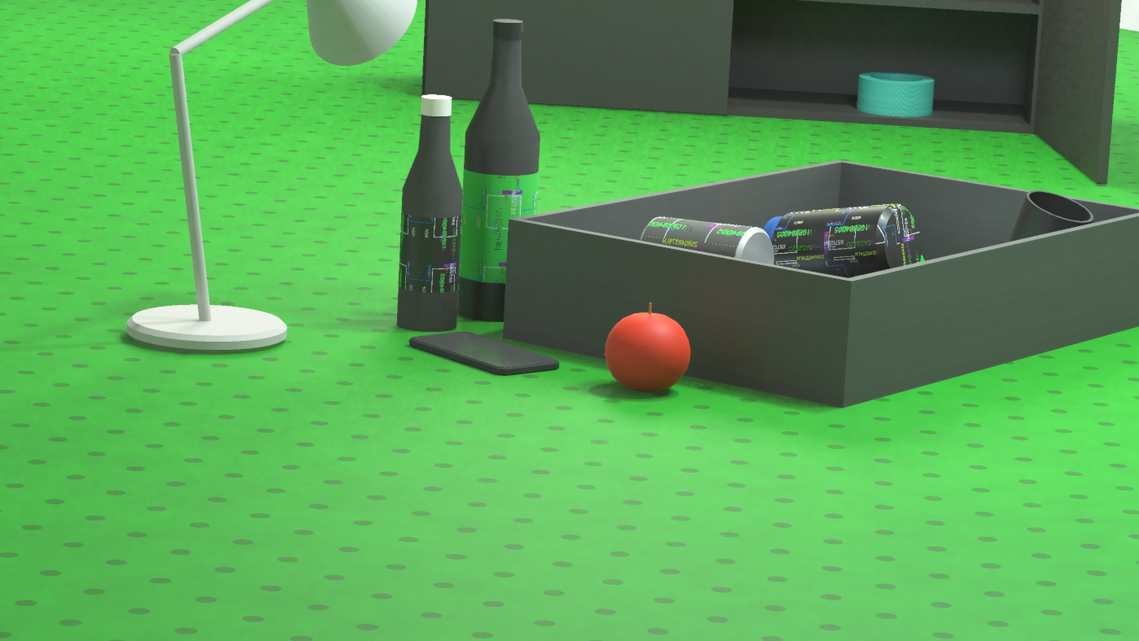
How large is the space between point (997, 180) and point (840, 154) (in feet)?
0.81

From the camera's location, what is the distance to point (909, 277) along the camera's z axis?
3521 millimetres

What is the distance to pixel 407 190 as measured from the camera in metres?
3.69

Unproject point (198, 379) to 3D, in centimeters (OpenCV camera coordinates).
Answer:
(-34.2, 5.4, 344.4)

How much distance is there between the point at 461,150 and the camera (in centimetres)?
484.8

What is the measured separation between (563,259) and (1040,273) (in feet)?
1.59

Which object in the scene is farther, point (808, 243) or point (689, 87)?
point (689, 87)

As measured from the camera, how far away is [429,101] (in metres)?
3.68

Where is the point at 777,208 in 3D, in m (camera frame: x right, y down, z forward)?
(0.225, -0.121, 4.041)

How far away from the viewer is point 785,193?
13.285ft

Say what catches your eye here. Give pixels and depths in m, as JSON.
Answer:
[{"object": "jar", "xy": [846, 240], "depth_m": 3.639}, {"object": "phone", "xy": [484, 353], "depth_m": 3.580}]

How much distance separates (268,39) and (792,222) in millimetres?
2277

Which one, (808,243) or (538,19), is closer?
(808,243)

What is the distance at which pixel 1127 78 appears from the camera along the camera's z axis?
5894 millimetres

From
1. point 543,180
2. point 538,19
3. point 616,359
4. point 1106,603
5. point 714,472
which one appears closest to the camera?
point 1106,603

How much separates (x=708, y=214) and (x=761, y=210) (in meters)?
0.10

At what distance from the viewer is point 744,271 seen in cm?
350.9

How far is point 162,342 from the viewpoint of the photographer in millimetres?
3556
